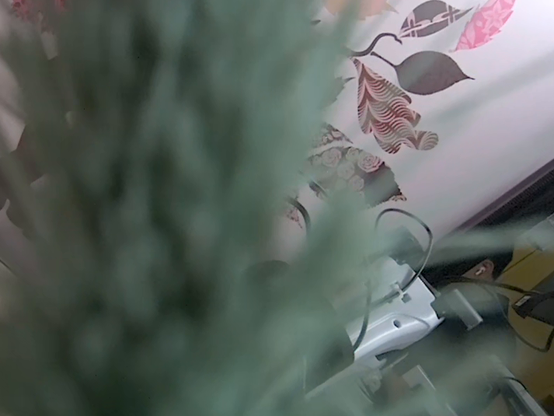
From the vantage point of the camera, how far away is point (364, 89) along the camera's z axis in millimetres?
720

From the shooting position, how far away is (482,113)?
0.764 metres

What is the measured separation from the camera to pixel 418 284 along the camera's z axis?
46.7cm

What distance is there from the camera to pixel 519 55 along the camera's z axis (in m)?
0.741

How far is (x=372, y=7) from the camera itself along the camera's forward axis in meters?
0.683

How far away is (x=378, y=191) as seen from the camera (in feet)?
2.559

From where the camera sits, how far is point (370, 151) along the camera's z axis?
0.755m

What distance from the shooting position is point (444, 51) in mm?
722

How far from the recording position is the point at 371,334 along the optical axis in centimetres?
41.6
